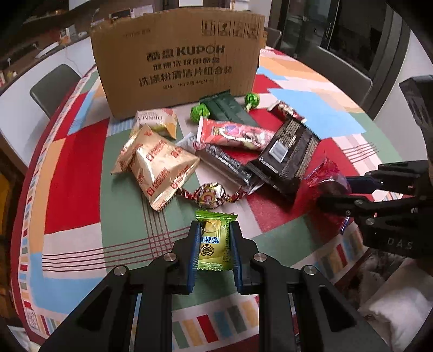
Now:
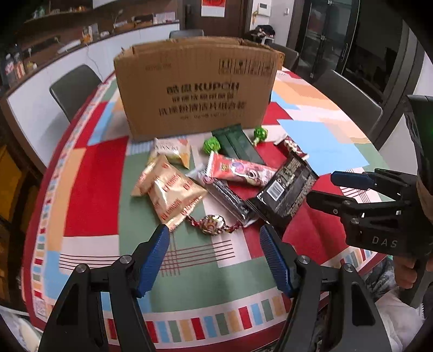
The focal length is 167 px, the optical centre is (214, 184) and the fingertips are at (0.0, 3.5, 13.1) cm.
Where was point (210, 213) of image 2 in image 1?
[206, 182]
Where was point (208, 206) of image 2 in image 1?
[202, 175]
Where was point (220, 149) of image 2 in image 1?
[210, 115]
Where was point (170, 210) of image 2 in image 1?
[156, 183]
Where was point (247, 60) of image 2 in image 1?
[231, 22]
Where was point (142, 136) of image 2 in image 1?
[123, 112]
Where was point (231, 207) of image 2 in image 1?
[229, 173]
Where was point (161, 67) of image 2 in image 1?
[140, 33]
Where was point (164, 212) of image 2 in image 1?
[150, 186]
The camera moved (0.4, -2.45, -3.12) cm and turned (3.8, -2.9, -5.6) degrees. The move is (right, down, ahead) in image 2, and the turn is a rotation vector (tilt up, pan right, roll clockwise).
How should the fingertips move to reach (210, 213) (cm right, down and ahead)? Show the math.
Match in image 1: (206, 182)
Lens distortion: small
Without the rotation = (206, 182) rotated by (-3.8, 2.9, 5.6) degrees = (214, 193)
Parallax in y = 193 - 213 = -20 px
Pixels from centre = 193 - 184 = 9 px
Depth = (focal length * move down - pixels from centre * move ahead) / parallax = (167 * (-2.45) - 9 * (-3.12)) / (-20) = (-409.15 - (-28.08)) / (-20) = -381.07 / (-20) = 19.1 cm
Right of the camera = (x - centre x) * depth / focal length = (210 - 214) * 19.1 / 167 = -0.5 cm
Down from the camera = (y - centre y) * depth / focal length = (213 - 184) * 19.1 / 167 = 3.3 cm
Offset = (right, down, depth) - fingertips = (-0.5, 3.3, 19.1) - (0.0, 3.5, 13.1) = (-0.5, -0.2, 6.0) cm
Between the fingers? no
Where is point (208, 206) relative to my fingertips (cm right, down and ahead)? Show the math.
Match in image 1: (202, 175)
Lens distortion: small
Without the rotation = (202, 175) rotated by (-3.8, 2.9, 5.6) degrees = (211, 185)
Parallax in y = 185 - 206 = -21 px
Pixels from centre = 185 - 184 = 1 px
Depth = (focal length * move down - pixels from centre * move ahead) / parallax = (167 * (-2.45) - 1 * (-3.12)) / (-21) = (-409.15 - (-3.12)) / (-21) = -406.03 / (-21) = 19.3 cm
Right of the camera = (x - centre x) * depth / focal length = (208 - 214) * 19.3 / 167 = -0.7 cm
Down from the camera = (y - centre y) * depth / focal length = (206 - 184) * 19.3 / 167 = 2.5 cm
Offset = (right, down, depth) - fingertips = (-0.7, 2.5, 19.3) - (0.0, 3.5, 13.1) = (-0.7, -1.0, 6.2) cm
Between the fingers? no
